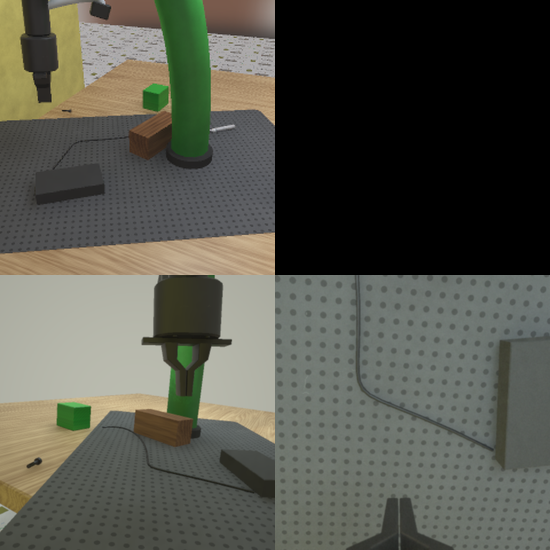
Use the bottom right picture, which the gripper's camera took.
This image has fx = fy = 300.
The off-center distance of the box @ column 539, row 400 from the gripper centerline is 0.114 meters to the right.
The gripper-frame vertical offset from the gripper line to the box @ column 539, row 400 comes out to 0.044 meters up.
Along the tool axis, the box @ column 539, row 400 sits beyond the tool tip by 0.093 meters.
